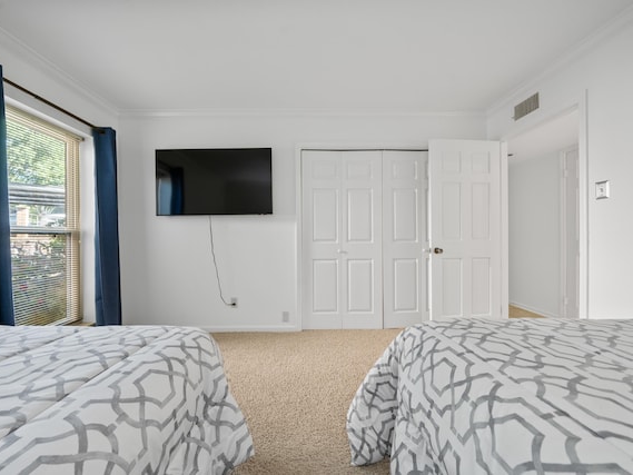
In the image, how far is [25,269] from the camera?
2356 mm

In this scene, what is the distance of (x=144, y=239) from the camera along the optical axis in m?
3.30

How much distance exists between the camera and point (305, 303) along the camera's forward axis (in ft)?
11.0

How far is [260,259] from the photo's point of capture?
333 cm

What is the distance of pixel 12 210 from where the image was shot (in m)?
2.26

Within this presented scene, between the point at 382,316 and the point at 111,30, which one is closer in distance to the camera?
the point at 111,30

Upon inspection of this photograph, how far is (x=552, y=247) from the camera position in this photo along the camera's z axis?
13.3ft

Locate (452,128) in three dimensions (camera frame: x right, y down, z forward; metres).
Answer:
(1.49, -1.20, 3.36)

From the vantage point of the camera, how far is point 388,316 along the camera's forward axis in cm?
338

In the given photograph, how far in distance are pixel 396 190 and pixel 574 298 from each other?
265 cm

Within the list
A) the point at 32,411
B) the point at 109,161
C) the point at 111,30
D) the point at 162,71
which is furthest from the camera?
the point at 109,161

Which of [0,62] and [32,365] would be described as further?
[0,62]

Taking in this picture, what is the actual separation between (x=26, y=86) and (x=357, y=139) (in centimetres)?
283

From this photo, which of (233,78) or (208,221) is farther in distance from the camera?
(208,221)

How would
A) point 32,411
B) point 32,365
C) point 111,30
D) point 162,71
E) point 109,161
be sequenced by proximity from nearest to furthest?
point 32,411 < point 32,365 < point 111,30 < point 162,71 < point 109,161

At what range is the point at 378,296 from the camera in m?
3.37

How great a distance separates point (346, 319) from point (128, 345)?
259 cm

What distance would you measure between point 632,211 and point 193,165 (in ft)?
11.8

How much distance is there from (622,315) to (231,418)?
252cm

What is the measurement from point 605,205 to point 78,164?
4396 mm

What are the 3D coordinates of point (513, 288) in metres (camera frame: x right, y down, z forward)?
(3.04, 0.79, 4.73)

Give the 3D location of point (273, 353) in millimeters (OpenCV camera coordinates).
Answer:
(-383, 1022, 2675)

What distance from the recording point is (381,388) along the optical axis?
4.26 feet
